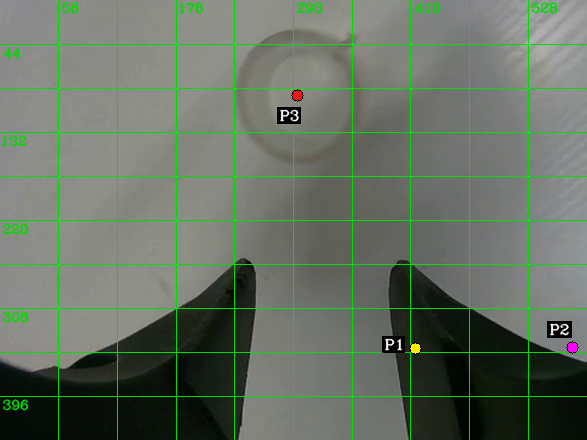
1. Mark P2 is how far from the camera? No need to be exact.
Mark P2 sits 19 centimeters from the camera.
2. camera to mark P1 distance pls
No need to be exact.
From where the picture was taken, mark P1 is about 10 centimeters away.
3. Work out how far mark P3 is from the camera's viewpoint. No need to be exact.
Measured from the camera, mark P3 is 20 centimeters away.
